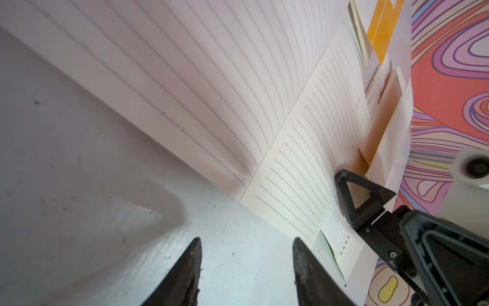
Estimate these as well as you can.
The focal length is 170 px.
Which direction and how far sideways to align the fingertips with the page at column 201, row 69?
A: right by 2.4 centimetres
B: left by 2.4 centimetres
Answer: B
how much further forward from the jaw tips to the page at column 201, row 69
A: 4.0 centimetres
B: 1.8 centimetres
Answer: A
What vertical correction in the tool frame aligns the tool tip with the page at column 201, row 69?
A: up by 8.3 centimetres
B: down by 8.3 centimetres
Answer: A
